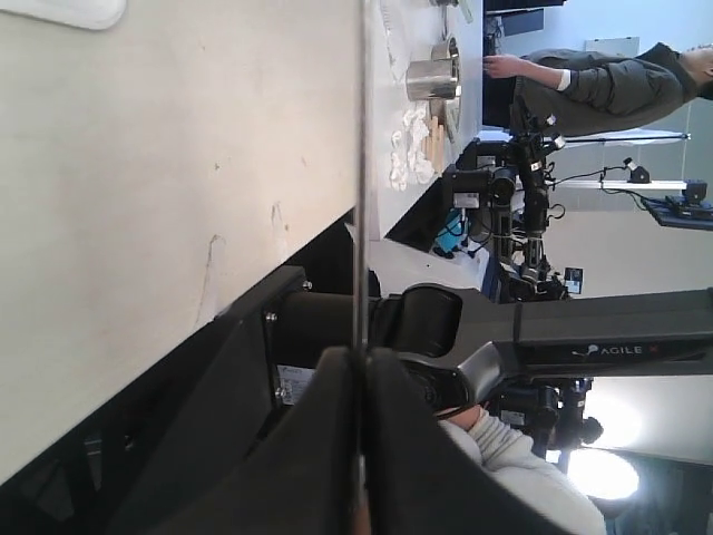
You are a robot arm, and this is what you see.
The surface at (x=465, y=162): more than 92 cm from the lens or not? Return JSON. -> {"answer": true}
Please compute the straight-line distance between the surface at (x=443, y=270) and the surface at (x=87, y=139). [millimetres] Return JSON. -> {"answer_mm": 1479}
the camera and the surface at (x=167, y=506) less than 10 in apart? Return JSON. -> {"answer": false}
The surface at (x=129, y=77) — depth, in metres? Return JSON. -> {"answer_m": 0.331}
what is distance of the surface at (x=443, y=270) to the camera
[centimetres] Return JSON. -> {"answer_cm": 171.0}
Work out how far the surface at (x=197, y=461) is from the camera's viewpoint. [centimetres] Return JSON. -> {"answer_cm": 41.7}
